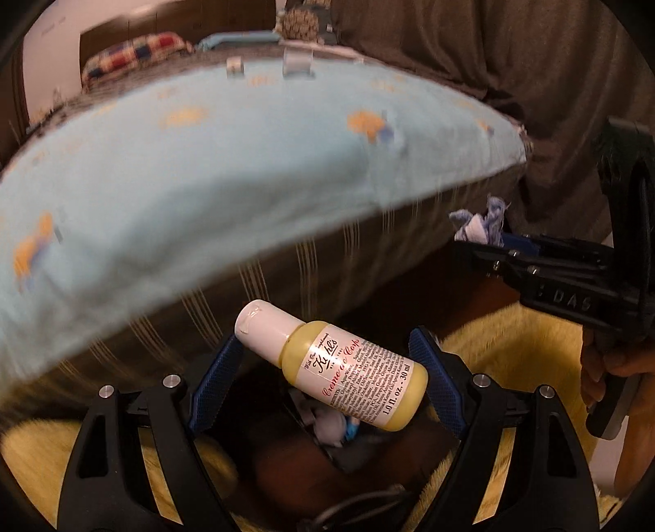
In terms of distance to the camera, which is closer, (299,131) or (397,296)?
(299,131)

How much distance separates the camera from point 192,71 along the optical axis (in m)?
0.430

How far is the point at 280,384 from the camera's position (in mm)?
471

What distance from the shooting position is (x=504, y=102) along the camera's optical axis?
0.719m

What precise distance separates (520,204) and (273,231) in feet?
3.869

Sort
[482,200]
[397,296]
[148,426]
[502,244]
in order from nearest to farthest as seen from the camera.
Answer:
[148,426]
[502,244]
[482,200]
[397,296]

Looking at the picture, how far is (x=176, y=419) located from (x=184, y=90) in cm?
43.4

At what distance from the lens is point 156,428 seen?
0.152 feet

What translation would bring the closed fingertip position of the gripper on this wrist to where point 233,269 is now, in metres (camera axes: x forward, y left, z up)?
(0.012, 0.055, 0.031)

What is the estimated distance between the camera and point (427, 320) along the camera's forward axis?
638 millimetres

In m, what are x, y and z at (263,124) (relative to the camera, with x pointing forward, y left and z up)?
(0.180, 0.053, 0.114)

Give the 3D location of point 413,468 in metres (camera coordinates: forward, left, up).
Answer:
(0.391, -0.186, -0.446)

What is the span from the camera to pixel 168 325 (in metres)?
0.130

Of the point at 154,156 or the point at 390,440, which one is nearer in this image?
the point at 154,156

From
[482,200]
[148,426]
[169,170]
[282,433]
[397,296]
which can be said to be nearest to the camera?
[148,426]

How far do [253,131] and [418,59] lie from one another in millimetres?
1245

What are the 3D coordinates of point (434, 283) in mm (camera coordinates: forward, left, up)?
(722, -326, -60)

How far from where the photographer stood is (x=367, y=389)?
0.080 metres

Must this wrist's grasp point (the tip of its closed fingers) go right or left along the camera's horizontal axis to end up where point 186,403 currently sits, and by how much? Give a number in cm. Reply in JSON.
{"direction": "left", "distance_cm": 4.5}

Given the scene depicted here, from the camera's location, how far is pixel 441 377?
7.7 centimetres

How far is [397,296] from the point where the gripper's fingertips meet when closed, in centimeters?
58.0

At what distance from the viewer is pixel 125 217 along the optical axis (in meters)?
0.111

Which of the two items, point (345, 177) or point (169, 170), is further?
point (345, 177)

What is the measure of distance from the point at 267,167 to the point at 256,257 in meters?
0.058

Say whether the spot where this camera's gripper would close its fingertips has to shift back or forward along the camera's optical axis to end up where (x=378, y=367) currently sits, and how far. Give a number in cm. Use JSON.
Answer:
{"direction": "back", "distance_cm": 4.6}

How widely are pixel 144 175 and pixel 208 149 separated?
4.9cm

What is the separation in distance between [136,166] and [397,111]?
0.260m
